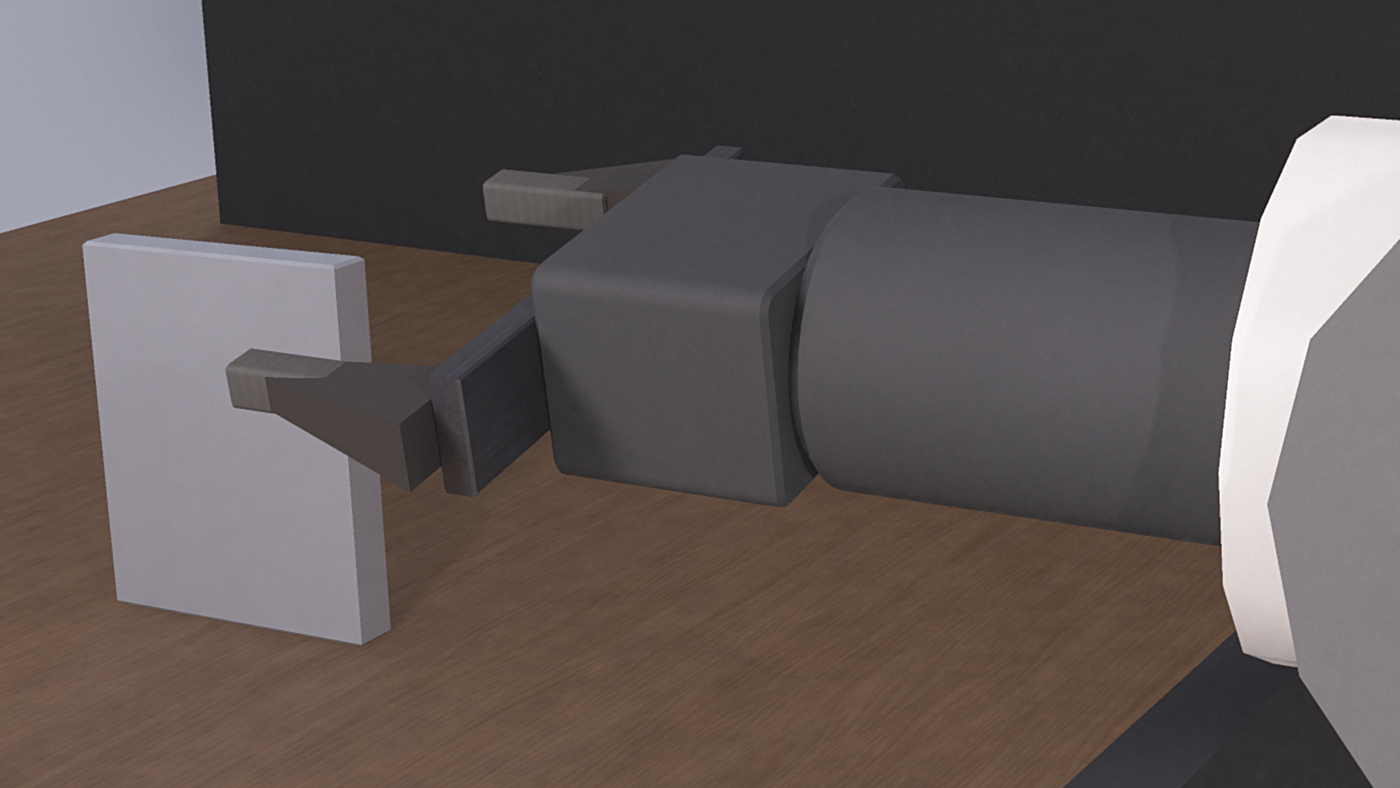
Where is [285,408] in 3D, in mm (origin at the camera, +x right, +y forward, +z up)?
(-67, 443, -2)

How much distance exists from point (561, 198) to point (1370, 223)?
0.176m

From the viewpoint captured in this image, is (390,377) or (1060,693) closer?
(390,377)

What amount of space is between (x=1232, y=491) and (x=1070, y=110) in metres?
3.990

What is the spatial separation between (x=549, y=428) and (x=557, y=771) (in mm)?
2330

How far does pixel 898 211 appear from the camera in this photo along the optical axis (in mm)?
426

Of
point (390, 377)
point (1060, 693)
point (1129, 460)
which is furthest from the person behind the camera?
point (1060, 693)

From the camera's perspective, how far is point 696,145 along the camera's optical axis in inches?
187.34

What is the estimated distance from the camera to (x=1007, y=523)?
3.456 meters

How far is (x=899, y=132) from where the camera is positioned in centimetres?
450.6

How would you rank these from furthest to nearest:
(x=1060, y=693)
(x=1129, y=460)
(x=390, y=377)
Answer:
(x=1060, y=693) > (x=390, y=377) > (x=1129, y=460)

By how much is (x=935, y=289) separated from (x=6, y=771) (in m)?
2.528

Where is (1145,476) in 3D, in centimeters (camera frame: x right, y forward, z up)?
(6.5, 40.1, -1.2)

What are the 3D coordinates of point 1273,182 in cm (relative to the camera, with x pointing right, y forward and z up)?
(86.0, 413.2, 31.7)

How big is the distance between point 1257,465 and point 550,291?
0.118 meters

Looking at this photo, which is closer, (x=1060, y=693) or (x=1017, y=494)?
(x=1017, y=494)

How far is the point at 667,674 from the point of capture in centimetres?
299.1

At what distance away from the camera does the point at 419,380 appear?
43.2 centimetres

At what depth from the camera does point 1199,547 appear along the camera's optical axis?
10.948 feet

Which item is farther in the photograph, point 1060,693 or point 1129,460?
point 1060,693

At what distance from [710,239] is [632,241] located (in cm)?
1.3

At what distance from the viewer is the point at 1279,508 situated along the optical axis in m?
0.364

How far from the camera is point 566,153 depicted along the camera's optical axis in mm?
4936
